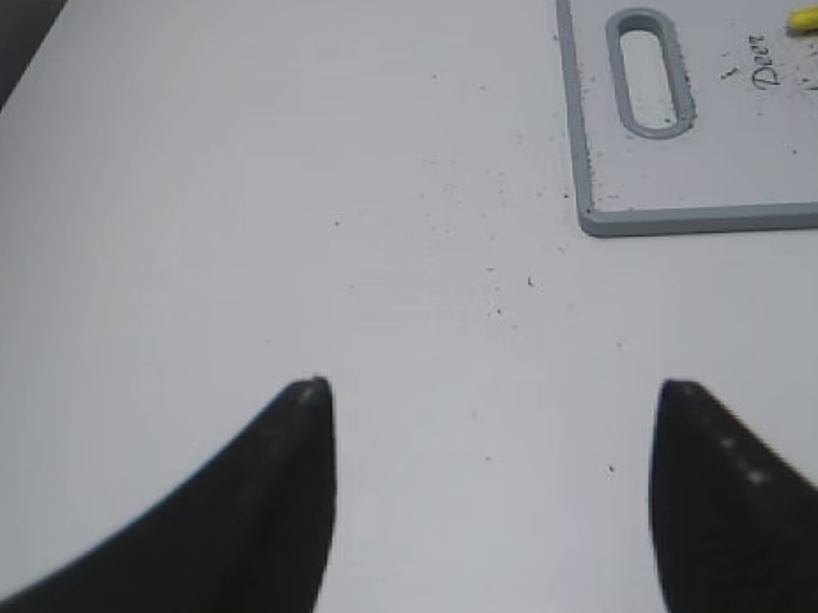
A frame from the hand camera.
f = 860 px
- Hey, is the board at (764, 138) within 10 inches of your fingertips right now? (yes/no)
- No
